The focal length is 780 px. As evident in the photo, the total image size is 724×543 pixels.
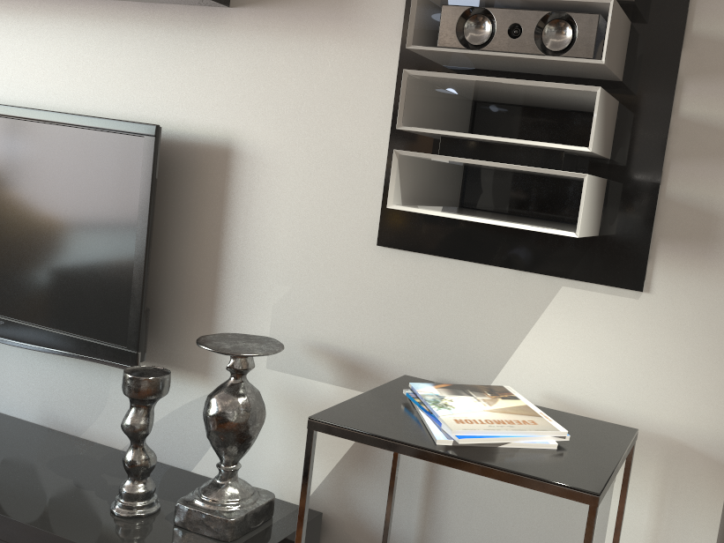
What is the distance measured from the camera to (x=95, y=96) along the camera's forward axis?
8.17 ft

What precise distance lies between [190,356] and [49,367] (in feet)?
1.84

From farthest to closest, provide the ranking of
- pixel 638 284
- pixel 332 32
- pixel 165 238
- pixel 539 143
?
pixel 165 238, pixel 332 32, pixel 638 284, pixel 539 143

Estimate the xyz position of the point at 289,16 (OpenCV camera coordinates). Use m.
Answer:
(-0.19, -0.69, 2.15)

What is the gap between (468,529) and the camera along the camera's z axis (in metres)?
1.99

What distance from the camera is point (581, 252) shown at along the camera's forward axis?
1.79 meters

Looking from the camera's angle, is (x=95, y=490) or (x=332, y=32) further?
(x=95, y=490)

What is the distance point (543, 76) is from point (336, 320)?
0.85 meters

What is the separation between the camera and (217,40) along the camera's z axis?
2267 mm

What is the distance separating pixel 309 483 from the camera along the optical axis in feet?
5.29

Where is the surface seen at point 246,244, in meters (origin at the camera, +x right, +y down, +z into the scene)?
(-0.32, -0.08, 2.26)

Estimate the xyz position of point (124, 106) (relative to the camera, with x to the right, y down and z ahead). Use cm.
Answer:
(-69, -49, 244)

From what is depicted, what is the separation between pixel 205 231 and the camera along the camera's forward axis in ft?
7.64

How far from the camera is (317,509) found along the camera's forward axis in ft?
7.24

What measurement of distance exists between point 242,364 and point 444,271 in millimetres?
558

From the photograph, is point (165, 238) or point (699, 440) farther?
point (165, 238)

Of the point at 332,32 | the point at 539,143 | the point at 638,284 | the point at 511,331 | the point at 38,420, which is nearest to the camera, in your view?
the point at 539,143

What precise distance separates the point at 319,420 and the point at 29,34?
1.73 metres

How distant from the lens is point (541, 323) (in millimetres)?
1862

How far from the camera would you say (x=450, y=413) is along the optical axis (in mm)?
1592

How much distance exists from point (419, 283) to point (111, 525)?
971 millimetres

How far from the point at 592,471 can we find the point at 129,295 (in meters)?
1.42
